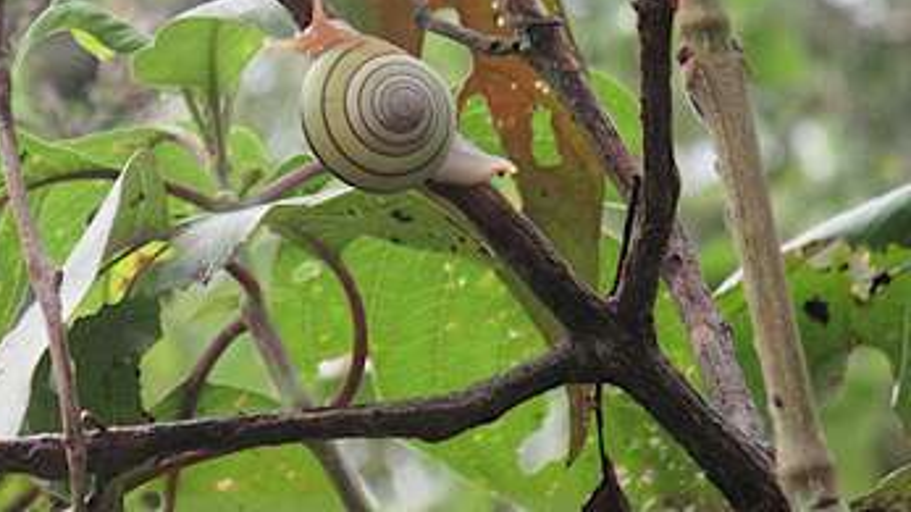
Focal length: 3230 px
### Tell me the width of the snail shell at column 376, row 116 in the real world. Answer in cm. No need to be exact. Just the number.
2

